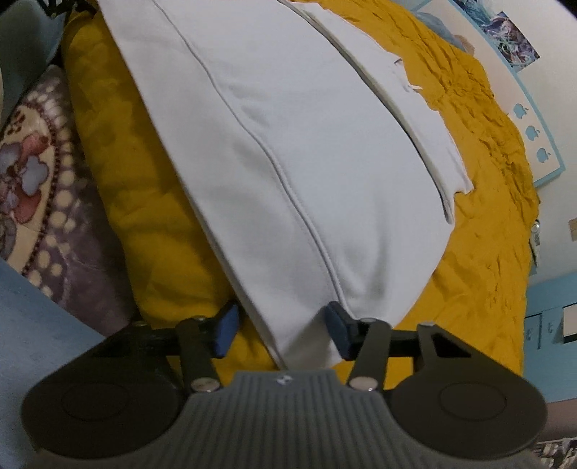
Give me the depth of the surface at (206,385).
A: 3.8 cm
B: 8.2 cm
C: 5.6 cm
D: 2.6 cm
=> C
Give me the depth of the bedspread at (487,252).
A: 5.5 cm
B: 41.3 cm
C: 21.0 cm
D: 10.7 cm
=> B
Give me the depth of the surface at (168,187).
A: 8.8 cm
B: 14.2 cm
=> B
Give me the depth of the surface at (304,244).
A: 8.6 cm
B: 13.9 cm
=> B
Give me the depth of the surface at (82,227).
A: 20.1 cm
B: 38.9 cm
C: 5.4 cm
D: 10.4 cm
=> A
Give me the depth of the surface at (500,231).
A: 24.3 cm
B: 52.0 cm
=> B
